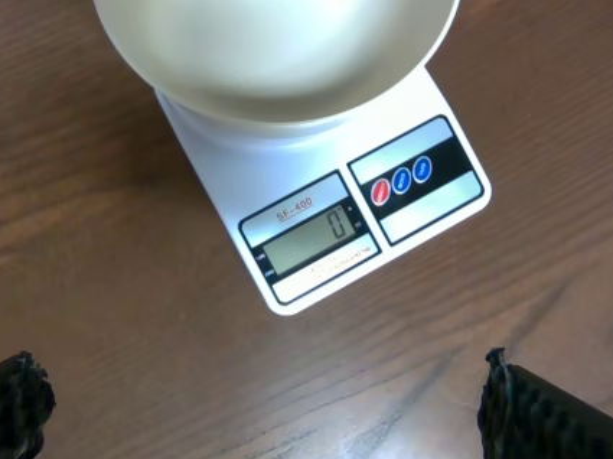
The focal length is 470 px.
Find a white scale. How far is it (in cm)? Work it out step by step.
Pixel: (333, 199)
Edges: (216, 210), (439, 91)
Size in the image = √((439 − 216)² + (210 − 91)²) = 253 px
True size ≈ 15.1 cm
Depth = focal length × true size ÷ size in the image = 470 × 15.1 ÷ 253 = 28.1 cm
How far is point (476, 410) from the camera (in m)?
0.274
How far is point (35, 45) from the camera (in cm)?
30.8
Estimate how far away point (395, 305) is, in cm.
28.4
